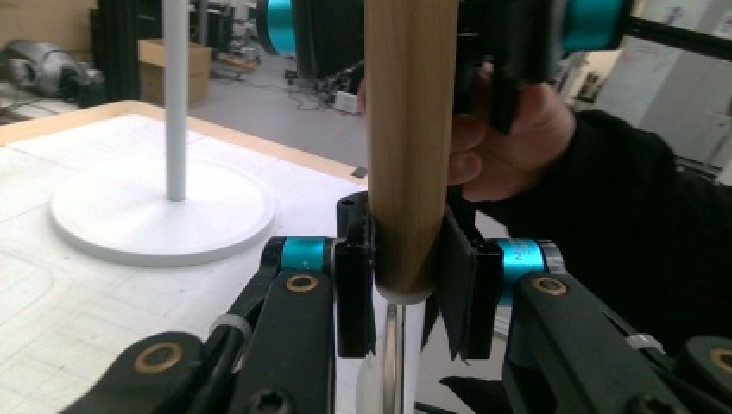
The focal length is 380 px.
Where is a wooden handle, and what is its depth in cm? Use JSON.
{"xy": [410, 25], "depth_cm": 7.2}
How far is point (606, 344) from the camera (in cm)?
5.7
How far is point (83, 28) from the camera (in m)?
2.708
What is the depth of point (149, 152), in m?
0.495
